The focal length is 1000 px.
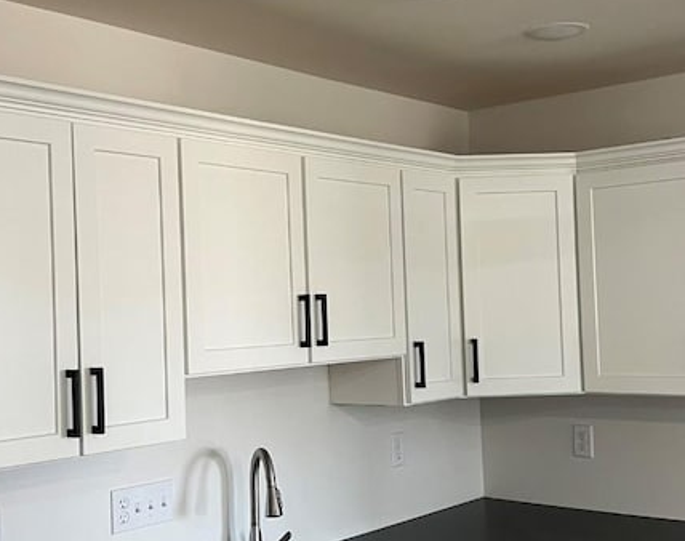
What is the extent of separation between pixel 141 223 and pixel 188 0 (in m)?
0.60

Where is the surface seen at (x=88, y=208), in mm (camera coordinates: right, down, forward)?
(-582, -141, 2294)

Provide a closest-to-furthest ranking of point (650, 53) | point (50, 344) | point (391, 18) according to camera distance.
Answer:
point (50, 344), point (391, 18), point (650, 53)

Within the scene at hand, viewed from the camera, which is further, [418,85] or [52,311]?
[418,85]

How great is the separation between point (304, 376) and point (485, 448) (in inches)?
44.5

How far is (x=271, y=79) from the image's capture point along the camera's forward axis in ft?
10.7

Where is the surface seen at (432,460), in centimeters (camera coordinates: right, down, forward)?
(35, 73, 384)

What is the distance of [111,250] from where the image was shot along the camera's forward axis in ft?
7.71

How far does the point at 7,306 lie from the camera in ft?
6.98

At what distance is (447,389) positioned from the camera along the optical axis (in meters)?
3.40

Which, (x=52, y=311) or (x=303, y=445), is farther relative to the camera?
(x=303, y=445)

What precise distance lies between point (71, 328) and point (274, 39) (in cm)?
116

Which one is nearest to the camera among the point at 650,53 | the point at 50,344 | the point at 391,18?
the point at 50,344

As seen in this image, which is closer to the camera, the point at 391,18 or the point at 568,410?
the point at 391,18

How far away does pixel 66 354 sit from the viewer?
7.33 ft

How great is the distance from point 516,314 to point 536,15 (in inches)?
43.0

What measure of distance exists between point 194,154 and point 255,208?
0.25 m

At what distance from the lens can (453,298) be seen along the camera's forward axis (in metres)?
3.43

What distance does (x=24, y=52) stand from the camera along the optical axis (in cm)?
255

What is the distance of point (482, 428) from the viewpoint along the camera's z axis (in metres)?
4.10

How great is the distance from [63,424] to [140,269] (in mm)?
416

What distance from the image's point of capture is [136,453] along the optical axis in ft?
9.07

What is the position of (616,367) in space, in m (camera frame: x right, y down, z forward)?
(0.93, 0.33, 3.39)
